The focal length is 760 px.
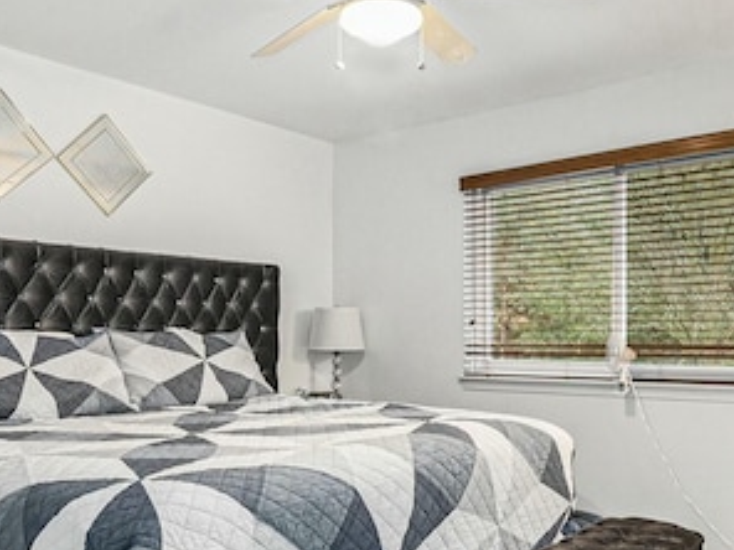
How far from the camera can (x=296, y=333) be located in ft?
15.8

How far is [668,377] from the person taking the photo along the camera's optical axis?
3.57 metres

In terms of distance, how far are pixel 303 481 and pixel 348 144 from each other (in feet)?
11.7

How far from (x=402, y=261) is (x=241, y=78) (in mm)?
1452

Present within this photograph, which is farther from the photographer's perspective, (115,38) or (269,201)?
(269,201)

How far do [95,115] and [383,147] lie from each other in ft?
5.67

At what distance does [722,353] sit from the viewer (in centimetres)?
342

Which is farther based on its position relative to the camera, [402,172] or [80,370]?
[402,172]

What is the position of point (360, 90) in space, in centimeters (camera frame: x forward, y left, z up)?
(404, 2, 93)

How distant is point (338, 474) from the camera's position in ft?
5.88

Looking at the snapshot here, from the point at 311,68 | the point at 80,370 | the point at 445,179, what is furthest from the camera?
the point at 445,179

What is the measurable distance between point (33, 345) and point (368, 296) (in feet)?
7.38

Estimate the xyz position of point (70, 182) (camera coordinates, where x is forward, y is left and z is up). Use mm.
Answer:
(3774, 1407, 425)

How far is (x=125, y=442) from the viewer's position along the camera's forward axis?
83.3 inches

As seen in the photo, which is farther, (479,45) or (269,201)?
(269,201)

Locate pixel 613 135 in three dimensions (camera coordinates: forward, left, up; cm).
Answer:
(384, -124, 69)

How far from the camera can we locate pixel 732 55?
11.4 feet

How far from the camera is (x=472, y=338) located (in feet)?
14.2

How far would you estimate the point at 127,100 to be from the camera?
4004mm

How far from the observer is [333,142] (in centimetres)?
509

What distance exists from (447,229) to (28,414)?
2516 mm

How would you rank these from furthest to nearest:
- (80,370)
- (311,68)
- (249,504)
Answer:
1. (311,68)
2. (80,370)
3. (249,504)

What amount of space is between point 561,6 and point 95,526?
2526mm
